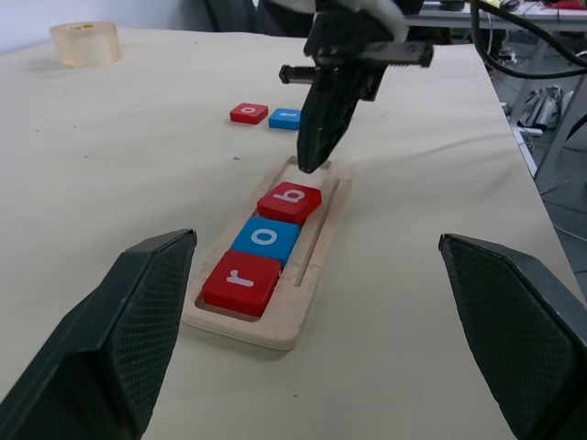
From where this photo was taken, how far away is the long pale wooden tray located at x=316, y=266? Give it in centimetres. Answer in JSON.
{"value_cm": 20.1}
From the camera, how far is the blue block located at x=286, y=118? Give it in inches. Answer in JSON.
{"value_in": 14.2}
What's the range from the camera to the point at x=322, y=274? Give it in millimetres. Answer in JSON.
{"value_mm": 206}
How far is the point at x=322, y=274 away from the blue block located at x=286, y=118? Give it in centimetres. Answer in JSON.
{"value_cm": 20.6}
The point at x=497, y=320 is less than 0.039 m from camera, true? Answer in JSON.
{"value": false}
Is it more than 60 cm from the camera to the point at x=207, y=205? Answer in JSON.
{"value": false}
